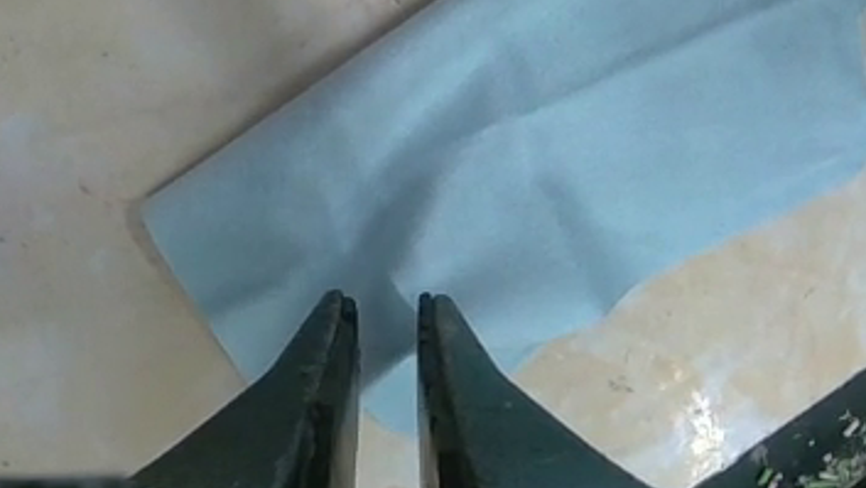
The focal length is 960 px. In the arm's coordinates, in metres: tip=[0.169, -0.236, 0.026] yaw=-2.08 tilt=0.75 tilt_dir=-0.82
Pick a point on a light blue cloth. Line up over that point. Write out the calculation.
Light blue cloth: pixel (641, 84)
Going straight down, the gripper lands at: (372, 303)
Offset right in the picture ≈ 0.049 m
Offset up in the picture ≈ 0.035 m
Picture right, in the arm's axes = (cos(yaw), sin(yaw)) = (cos(-2.08), sin(-2.08)) = (-0.487, -0.873)
Picture up, in the arm's axes = (-sin(yaw), cos(yaw)) = (0.873, -0.487)
Move = offset right × picture right + offset up × picture up = 0.049 × (-0.487, -0.873) + 0.035 × (0.873, -0.487) = (0.007, -0.060) m
Goal = tip + move = (0.169, -0.236) + (0.007, -0.060) = (0.176, -0.296) m
Length of the move = √(0.007² + (-0.060)²) = 0.060 m
Already lined up (within 0.02 m)? 0.060 ≥ 0.02, so no
